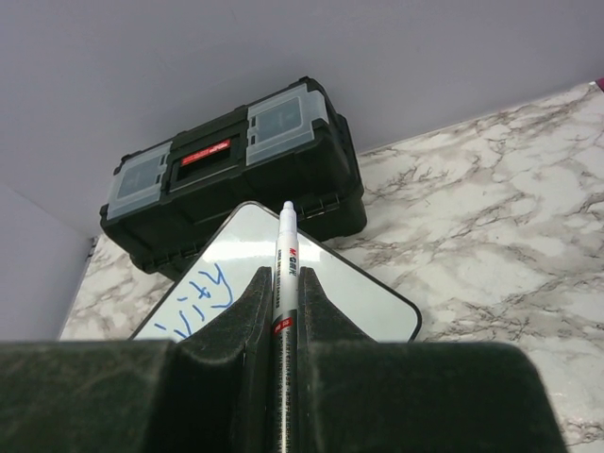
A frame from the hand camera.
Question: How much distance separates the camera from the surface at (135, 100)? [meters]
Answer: roughly 0.656 meters

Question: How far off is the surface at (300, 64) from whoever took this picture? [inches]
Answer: roughly 23.8 inches

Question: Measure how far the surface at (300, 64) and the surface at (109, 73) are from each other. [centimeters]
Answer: roughly 32.1 centimeters

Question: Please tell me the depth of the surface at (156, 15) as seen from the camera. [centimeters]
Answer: roughly 54.4 centimeters

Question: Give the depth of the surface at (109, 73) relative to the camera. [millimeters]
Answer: roughly 616 millimeters

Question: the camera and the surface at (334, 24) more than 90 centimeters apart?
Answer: no

